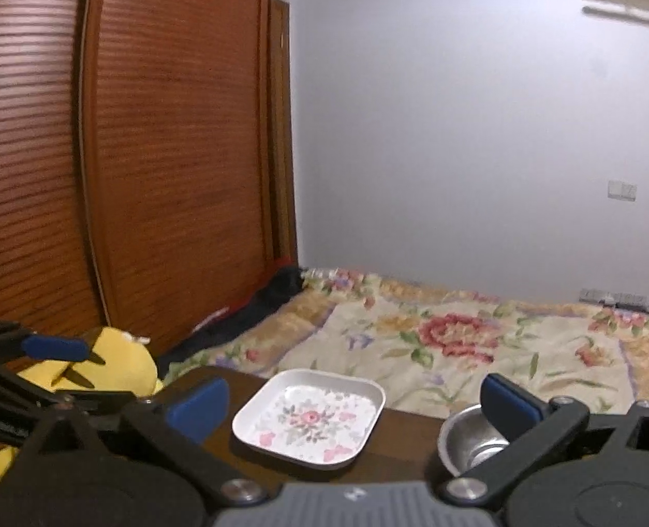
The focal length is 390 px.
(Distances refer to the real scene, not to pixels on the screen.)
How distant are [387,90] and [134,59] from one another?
5.190 ft

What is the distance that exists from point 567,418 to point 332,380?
415 mm

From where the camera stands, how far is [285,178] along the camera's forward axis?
7.703ft

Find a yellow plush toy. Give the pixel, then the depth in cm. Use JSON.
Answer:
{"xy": [112, 362], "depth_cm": 70.3}

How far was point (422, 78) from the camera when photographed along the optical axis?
76.27 inches

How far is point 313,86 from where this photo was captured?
2.259 meters

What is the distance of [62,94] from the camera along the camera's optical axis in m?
0.677

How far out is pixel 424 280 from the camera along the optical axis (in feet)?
7.359

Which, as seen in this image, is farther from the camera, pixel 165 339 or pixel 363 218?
pixel 363 218

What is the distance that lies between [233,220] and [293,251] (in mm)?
1273

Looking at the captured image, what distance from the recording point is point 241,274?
135.0 cm

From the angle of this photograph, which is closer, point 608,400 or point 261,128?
point 608,400

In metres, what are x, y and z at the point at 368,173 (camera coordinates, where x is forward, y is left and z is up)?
(2.247, -0.256, 0.542)

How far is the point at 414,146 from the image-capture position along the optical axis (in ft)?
6.774

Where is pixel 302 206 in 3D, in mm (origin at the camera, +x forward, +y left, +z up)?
(2523, 148, 381)

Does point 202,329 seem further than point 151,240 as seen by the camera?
Yes

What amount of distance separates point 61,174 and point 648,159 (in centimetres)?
243.9

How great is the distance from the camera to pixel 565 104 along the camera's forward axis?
5.241ft
